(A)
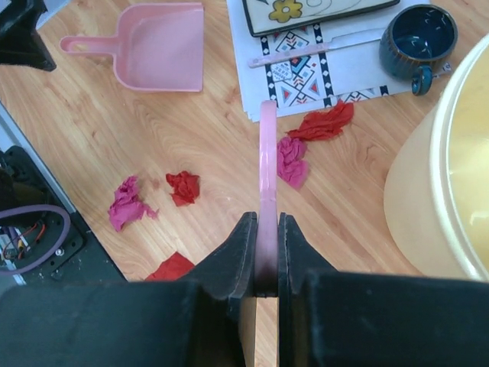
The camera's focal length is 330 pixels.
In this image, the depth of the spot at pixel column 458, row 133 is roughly 15.2 inches.
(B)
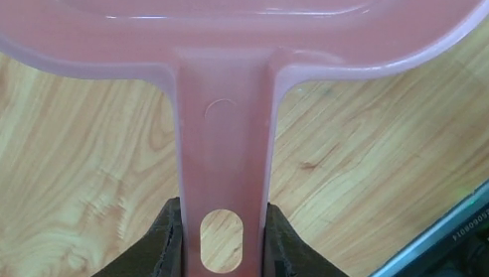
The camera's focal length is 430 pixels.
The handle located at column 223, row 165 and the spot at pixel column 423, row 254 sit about 8.1 inches from each other.
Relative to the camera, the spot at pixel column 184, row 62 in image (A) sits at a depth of 19.5 inches.
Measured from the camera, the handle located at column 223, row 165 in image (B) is 4.4 inches away.
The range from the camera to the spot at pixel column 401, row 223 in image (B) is 10.2 inches.
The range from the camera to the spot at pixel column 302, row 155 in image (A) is 17.2 inches.
